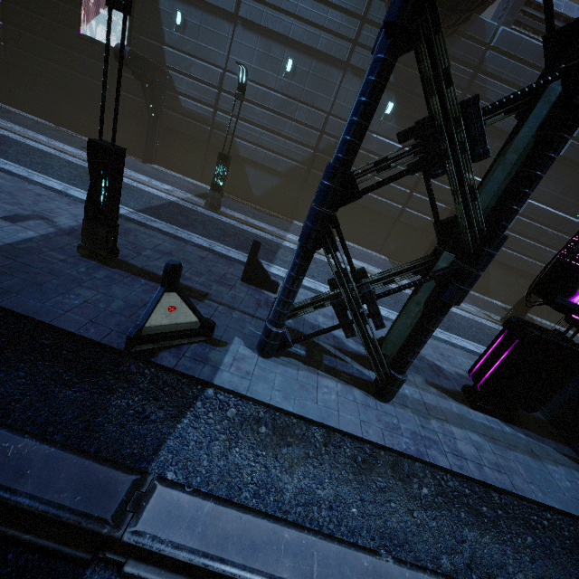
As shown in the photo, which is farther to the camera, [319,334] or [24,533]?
[319,334]

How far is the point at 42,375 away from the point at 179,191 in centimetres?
1173

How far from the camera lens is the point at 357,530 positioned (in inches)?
175

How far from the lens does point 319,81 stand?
15.2 metres

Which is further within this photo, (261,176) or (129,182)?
(261,176)

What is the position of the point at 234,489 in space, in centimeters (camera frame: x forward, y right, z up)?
(433, -82, -300)

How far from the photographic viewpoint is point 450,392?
7090 millimetres

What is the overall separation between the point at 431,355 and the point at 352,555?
6119 mm

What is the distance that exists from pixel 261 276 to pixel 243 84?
27.6ft

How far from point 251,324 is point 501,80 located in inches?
696

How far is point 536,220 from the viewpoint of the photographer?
16578 millimetres

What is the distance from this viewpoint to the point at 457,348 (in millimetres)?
9602

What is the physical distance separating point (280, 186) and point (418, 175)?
7873 millimetres

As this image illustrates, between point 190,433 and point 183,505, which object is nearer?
point 183,505

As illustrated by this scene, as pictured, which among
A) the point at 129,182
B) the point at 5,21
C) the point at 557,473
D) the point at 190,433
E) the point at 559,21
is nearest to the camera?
the point at 190,433

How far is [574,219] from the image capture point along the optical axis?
53.7ft

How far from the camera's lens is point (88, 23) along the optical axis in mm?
15062

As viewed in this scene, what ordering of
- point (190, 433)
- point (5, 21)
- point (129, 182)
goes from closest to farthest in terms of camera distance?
1. point (190, 433)
2. point (129, 182)
3. point (5, 21)

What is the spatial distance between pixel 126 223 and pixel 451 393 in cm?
1017

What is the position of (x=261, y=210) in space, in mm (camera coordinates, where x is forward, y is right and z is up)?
(17234, -1643, 4713)

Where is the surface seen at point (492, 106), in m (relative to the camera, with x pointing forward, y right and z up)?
(3.85, 2.70, 2.43)

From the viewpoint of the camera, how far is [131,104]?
1636 cm

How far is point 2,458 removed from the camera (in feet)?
10.6
